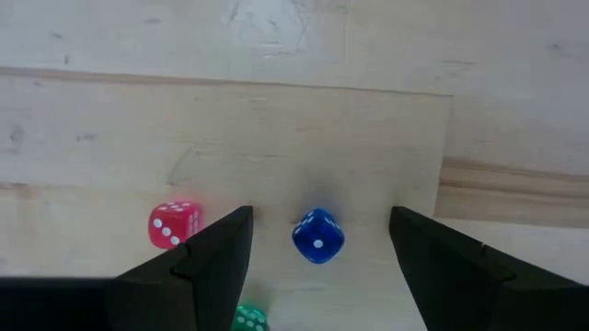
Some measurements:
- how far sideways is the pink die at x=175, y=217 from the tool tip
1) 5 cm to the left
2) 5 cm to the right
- 1
